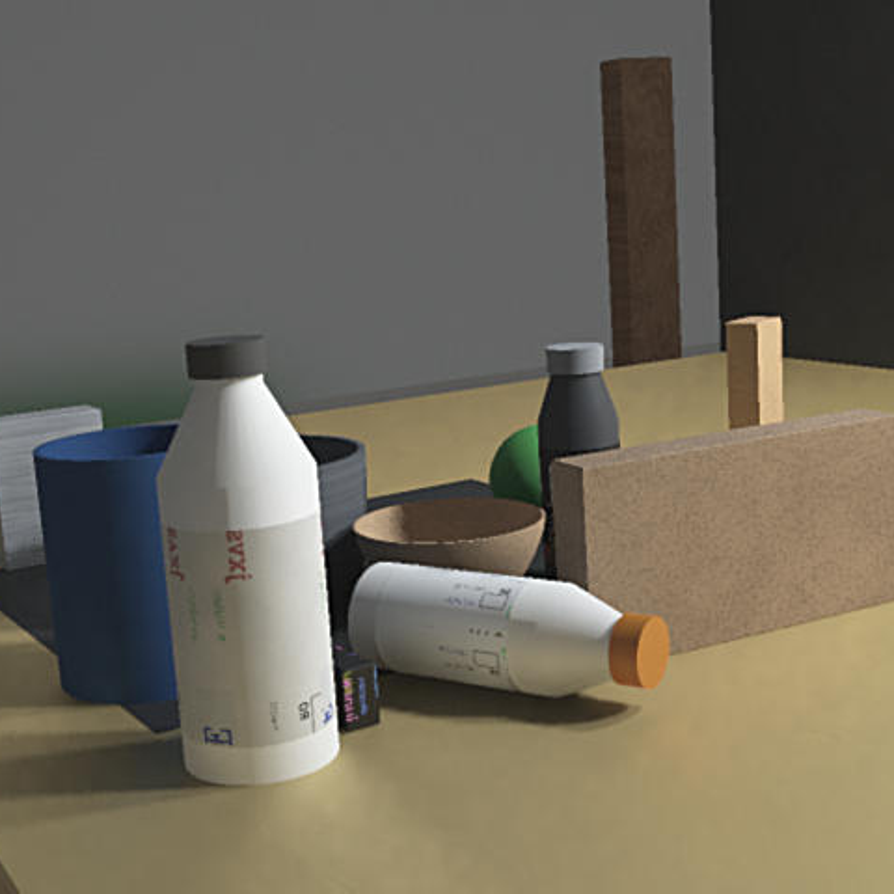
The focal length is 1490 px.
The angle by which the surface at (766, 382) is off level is 90°.
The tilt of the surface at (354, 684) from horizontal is 90°.
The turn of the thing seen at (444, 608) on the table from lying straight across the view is 34°.
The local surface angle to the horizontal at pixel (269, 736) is 90°.
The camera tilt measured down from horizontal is 11°.
